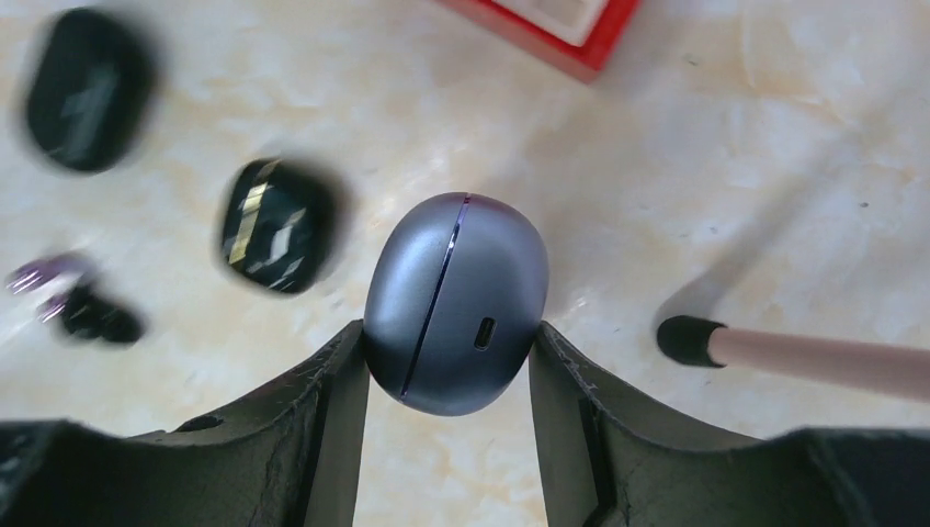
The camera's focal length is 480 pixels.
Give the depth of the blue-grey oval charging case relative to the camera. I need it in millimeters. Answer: about 120 mm
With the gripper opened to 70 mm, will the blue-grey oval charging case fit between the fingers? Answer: yes
